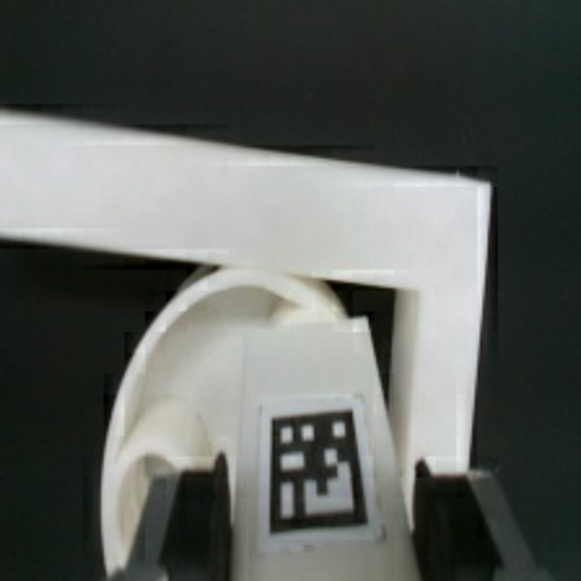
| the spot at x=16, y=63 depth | 151 mm |
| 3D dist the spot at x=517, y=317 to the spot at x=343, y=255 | 79 mm |
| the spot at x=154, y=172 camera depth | 124 mm |
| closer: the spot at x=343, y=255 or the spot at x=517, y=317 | the spot at x=343, y=255 |
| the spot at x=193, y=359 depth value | 151 mm |
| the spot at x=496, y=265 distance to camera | 157 mm |
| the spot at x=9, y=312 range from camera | 161 mm |
